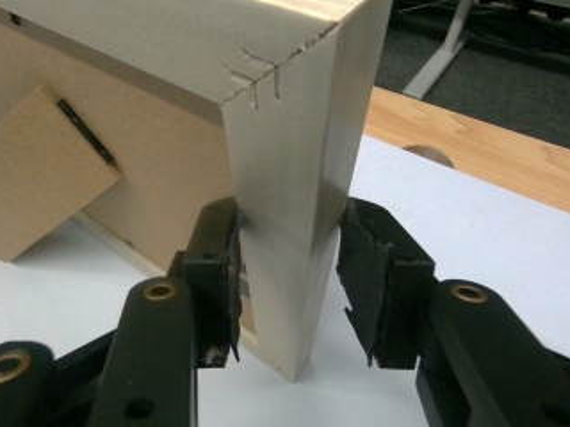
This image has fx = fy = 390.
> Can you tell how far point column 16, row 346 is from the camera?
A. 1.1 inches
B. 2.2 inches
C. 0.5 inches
B.
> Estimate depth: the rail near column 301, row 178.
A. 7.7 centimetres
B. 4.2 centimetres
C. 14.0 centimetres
A.
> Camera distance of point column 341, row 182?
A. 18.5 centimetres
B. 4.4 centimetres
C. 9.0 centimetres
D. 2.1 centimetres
C.
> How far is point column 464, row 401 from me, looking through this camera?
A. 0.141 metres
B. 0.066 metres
B.
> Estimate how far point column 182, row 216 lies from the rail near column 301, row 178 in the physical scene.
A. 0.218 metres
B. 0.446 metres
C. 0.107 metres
C.
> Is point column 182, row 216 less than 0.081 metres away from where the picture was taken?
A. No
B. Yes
A.
